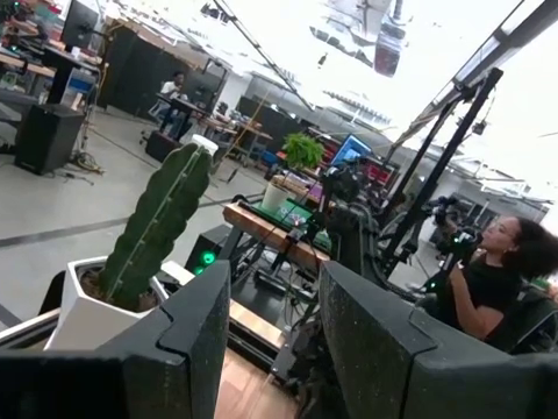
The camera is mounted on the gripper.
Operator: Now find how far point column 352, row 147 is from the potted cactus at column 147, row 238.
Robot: 108.7in
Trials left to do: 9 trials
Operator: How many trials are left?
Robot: 9 trials
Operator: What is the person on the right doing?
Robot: Handling black equipment
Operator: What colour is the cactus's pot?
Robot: White
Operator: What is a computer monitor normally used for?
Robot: It is used to display images and information from a computer.
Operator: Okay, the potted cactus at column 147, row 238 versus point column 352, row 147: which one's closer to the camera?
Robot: The potted cactus at column 147, row 238
